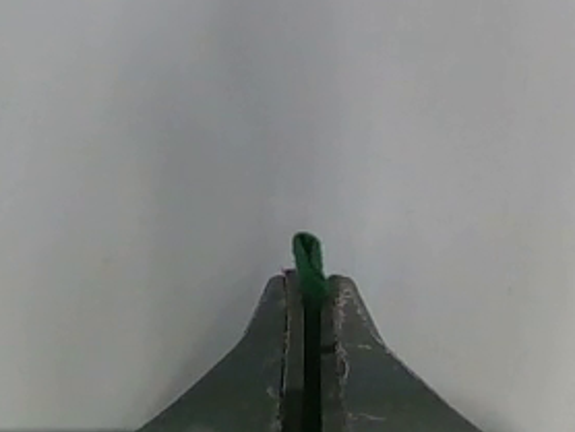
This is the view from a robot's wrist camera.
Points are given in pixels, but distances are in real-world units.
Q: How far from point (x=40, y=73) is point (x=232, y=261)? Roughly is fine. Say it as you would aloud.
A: five centimetres
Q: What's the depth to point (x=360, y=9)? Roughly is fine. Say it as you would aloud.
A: sixteen centimetres
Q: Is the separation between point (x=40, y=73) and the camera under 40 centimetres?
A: yes
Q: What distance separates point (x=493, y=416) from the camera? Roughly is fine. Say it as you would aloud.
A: sixteen centimetres
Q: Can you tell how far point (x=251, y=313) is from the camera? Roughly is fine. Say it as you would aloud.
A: seventeen centimetres
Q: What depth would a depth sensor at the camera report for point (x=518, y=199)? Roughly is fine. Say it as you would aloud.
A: sixteen centimetres
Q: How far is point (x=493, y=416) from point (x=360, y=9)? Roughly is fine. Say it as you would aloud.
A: nine centimetres
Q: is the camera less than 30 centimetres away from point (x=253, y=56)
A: yes
